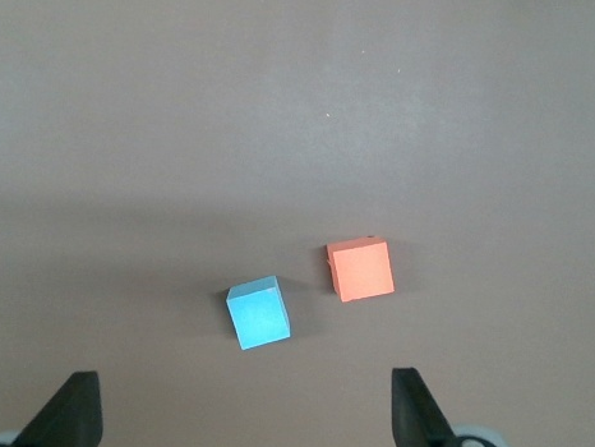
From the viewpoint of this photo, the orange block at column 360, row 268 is 565 millimetres away.
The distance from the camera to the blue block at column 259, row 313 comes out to 568 millimetres.
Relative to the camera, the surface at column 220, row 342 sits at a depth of 628 millimetres.
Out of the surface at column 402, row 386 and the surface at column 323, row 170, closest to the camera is the surface at column 402, row 386.
